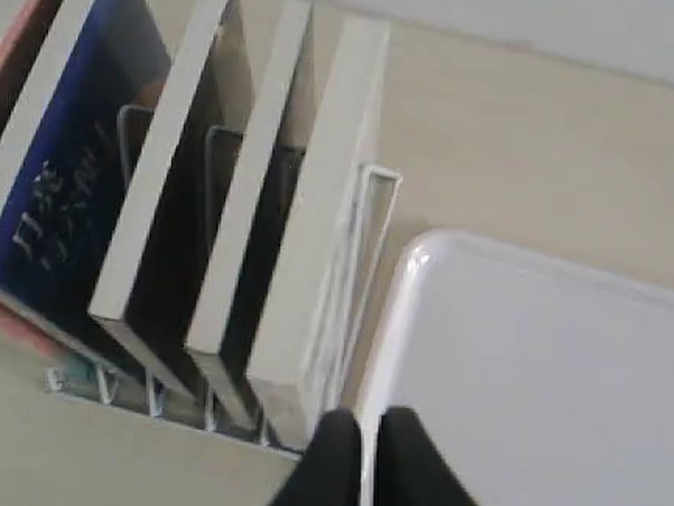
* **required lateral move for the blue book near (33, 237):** left
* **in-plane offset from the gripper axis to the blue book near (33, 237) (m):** 0.127 to the left; 0.022 down
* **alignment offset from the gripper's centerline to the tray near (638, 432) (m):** 0.154 to the right; 0.174 down
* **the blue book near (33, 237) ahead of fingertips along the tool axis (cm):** 17.6
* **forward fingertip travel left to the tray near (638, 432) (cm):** 27.7
